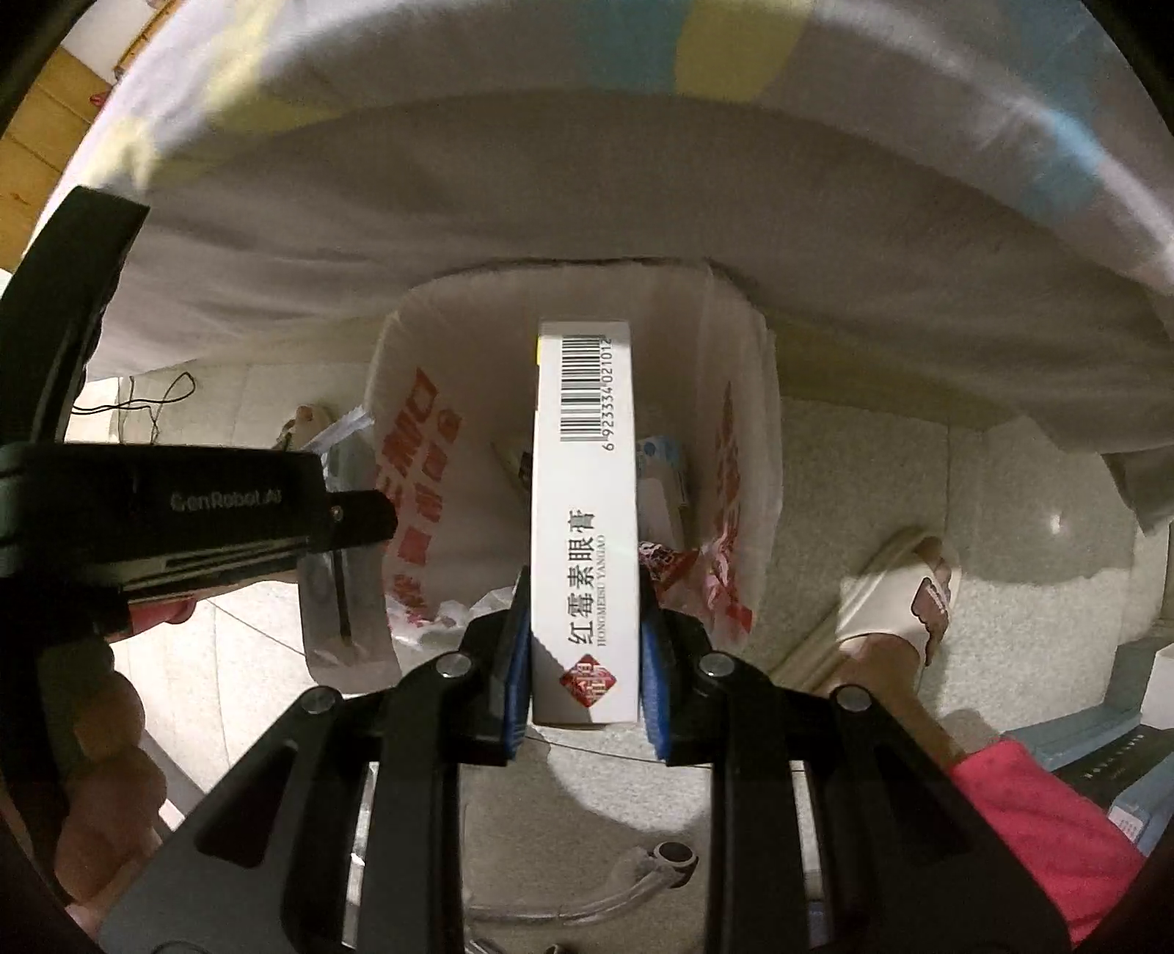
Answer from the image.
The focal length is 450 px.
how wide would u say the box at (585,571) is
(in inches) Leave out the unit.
0.9

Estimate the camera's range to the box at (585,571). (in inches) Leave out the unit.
3.8

